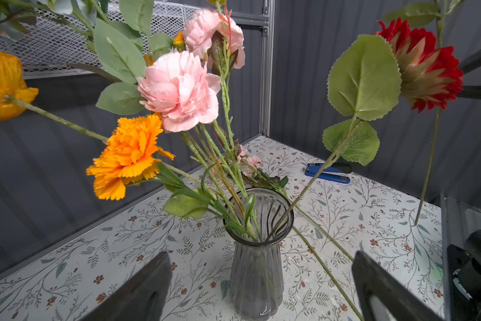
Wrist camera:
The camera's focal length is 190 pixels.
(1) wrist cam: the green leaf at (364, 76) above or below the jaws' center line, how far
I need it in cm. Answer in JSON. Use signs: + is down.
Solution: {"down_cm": -7.0}
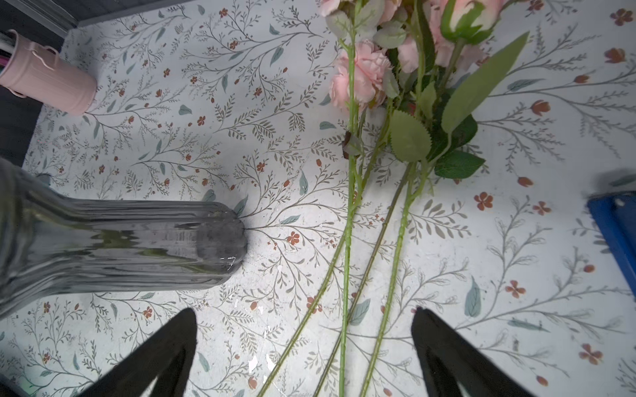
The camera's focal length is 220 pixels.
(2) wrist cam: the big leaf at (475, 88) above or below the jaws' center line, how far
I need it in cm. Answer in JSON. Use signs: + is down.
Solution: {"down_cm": -8.0}
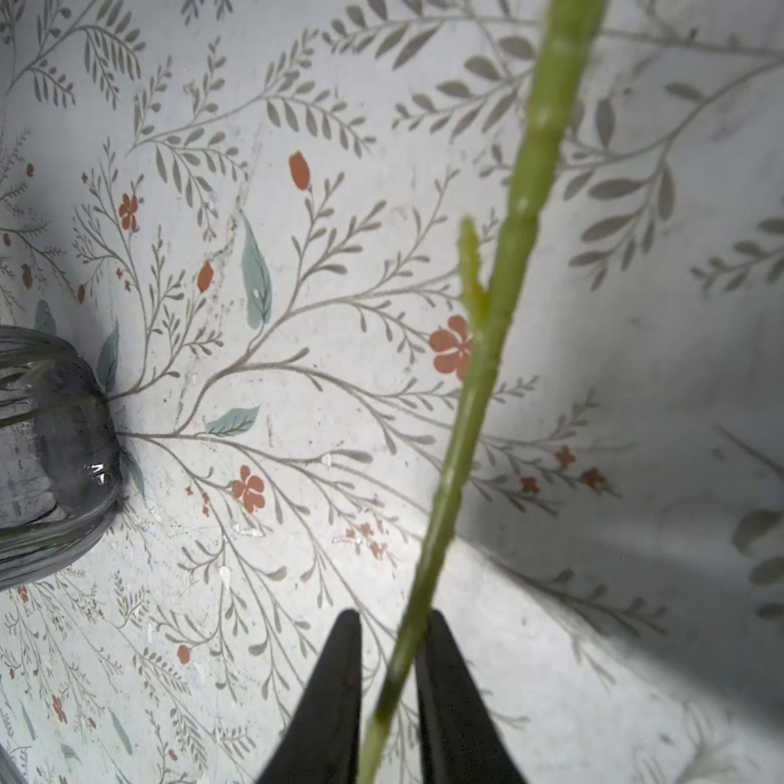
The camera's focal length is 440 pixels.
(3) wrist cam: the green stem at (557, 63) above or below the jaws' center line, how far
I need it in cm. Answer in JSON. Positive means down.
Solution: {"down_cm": -10.1}
